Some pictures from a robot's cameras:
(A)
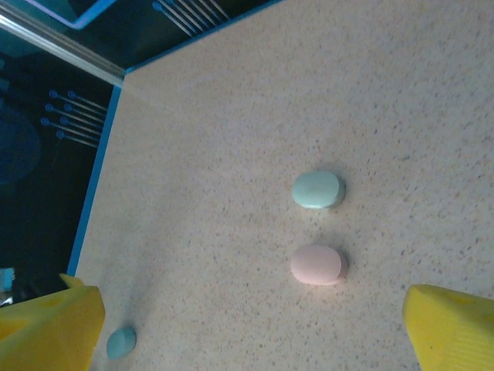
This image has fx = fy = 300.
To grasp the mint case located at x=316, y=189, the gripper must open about 42mm.
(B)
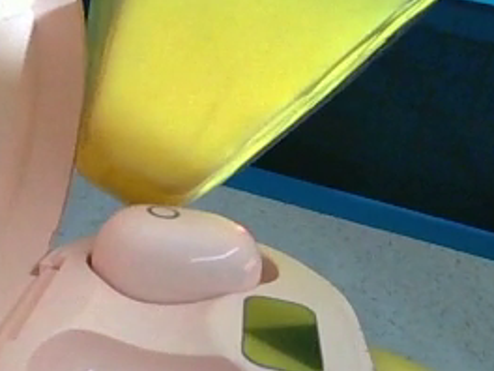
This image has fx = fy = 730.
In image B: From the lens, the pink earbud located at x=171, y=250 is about 83mm away.
